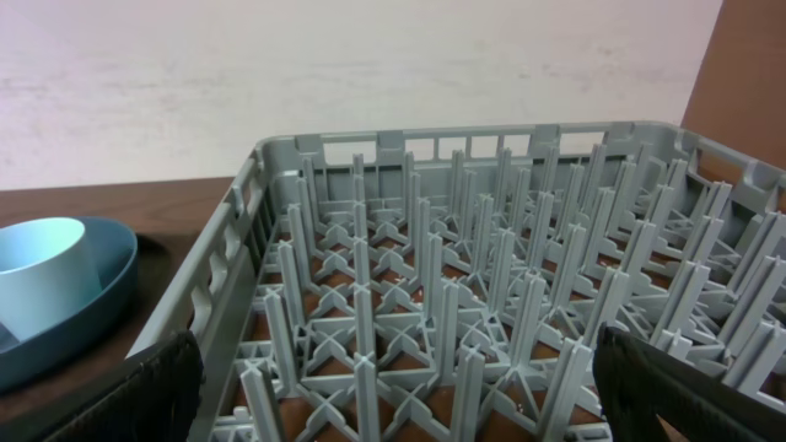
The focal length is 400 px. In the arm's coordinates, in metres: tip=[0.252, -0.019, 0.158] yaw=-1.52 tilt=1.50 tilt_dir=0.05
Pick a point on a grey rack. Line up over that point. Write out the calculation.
Grey rack: at (467, 270)
Spot straight below the gripper: below the picture
Error right in the picture ≈ 0.068 m
Error up in the picture ≈ 0.248 m
Picture right, in the arm's axes = (cos(yaw), sin(yaw)) = (cos(-1.52), sin(-1.52)) = (0.051, -0.999)
Picture up, in the arm's axes = (-sin(yaw), cos(yaw)) = (0.999, 0.051)
Move = error right × picture right + error up × picture up = 0.068 × (0.051, -0.999) + 0.248 × (0.999, 0.051) = (0.251, -0.055) m
Target = tip + move = (0.252, -0.019) + (0.251, -0.055) = (0.503, -0.074) m
Distance to move = √(0.251² + (-0.055)²) = 0.257 m
Already lined up (within 0.02 m)? 0.257 ≥ 0.02, so no
